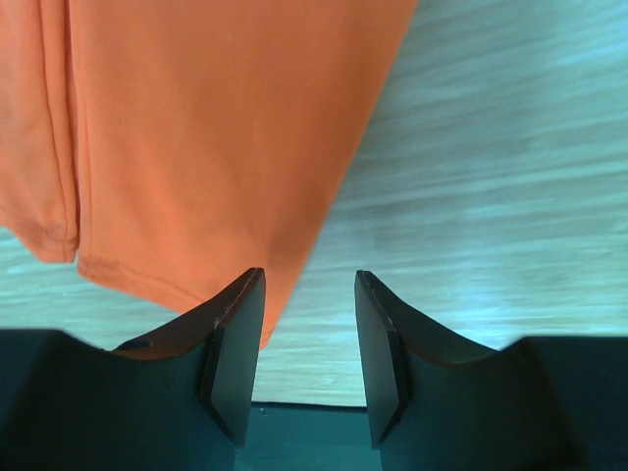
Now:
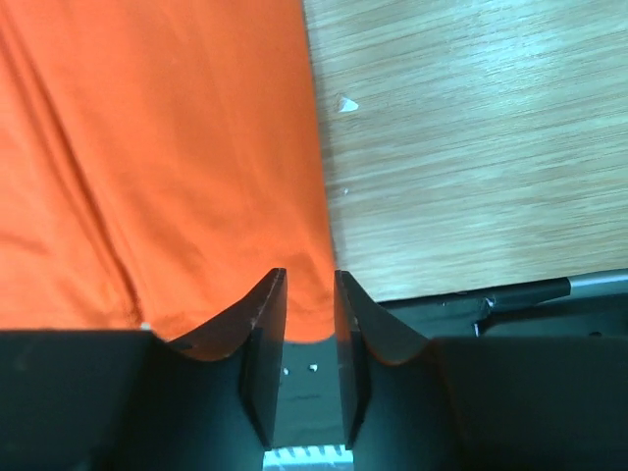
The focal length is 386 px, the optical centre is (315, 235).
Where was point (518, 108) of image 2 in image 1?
out of view
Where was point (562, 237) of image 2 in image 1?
out of view
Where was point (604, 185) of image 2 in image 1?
out of view
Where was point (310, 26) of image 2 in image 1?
out of view
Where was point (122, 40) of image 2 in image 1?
out of view
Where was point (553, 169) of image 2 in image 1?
out of view
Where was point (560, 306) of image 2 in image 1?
moved
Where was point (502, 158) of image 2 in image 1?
out of view
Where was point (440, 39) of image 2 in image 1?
out of view
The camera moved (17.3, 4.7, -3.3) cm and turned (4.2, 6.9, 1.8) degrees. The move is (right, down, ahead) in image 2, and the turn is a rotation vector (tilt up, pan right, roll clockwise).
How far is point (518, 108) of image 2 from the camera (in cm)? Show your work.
In image 1: out of view, so can't triangulate
Depth ≈ 14.5 cm
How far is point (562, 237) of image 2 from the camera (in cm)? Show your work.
In image 1: out of view, so can't triangulate
Depth ≈ 16.8 cm
